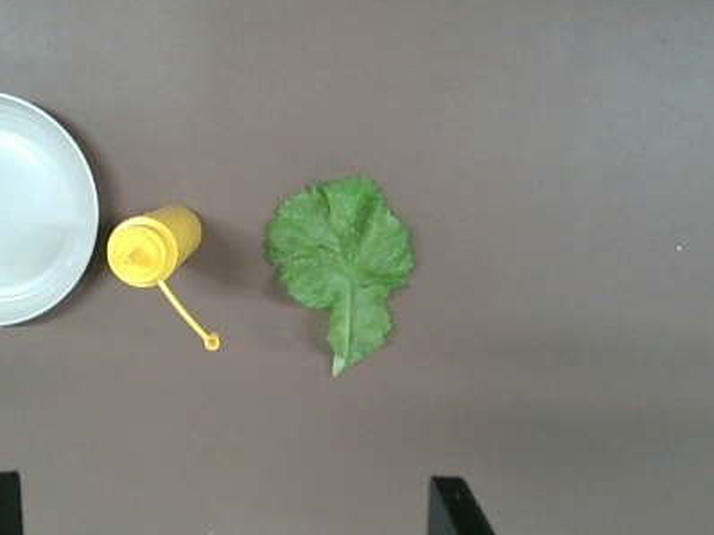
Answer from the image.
### In the camera image, which one lacks the other on its left side: the yellow squeeze bottle @ (151, 245) or the green lettuce leaf @ (338, 246)?
the yellow squeeze bottle

### Looking through the wrist camera, on which side of the gripper would you not find the yellow squeeze bottle @ (151, 245): left or right?
right

